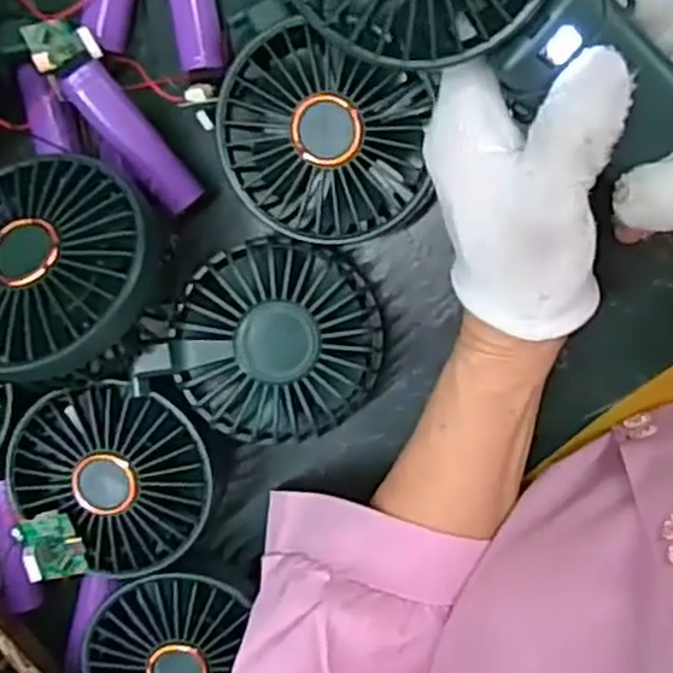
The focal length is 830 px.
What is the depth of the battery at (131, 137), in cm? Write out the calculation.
Opposite edges: (74, 69), (191, 206)
Physical size ≈ 7.4 cm
Size in the image = √((191 − 74)² + (206 − 69)²) = 180 px
Distance from the camera = focal length × physical size ÷ size in the image = 830 × 7.4 ÷ 180 = 34.1 cm
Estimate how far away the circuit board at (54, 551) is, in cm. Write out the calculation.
Opposite edges: (40, 513), (65, 578)
Physical size ≈ 2.9 cm
Size in the image = √((65 − 40)² + (578 − 513)²) = 70 px
Distance from the camera = focal length × physical size ÷ size in the image = 830 × 2.9 ÷ 70 = 34.4 cm
